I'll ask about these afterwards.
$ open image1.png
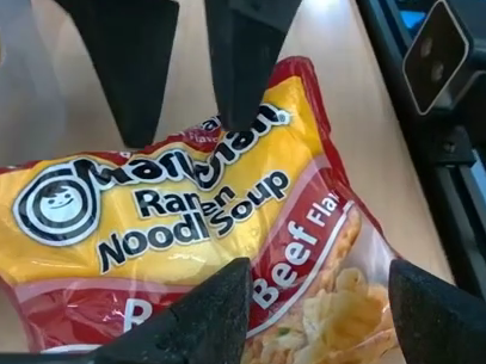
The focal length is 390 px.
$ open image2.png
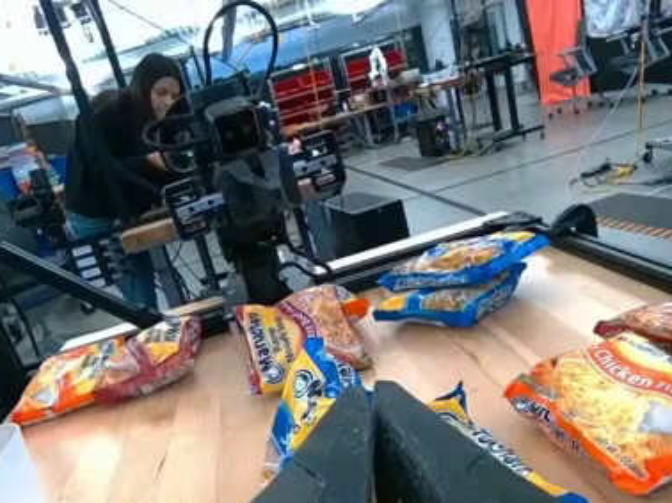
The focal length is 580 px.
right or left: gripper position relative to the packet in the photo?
left
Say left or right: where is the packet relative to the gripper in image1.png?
left
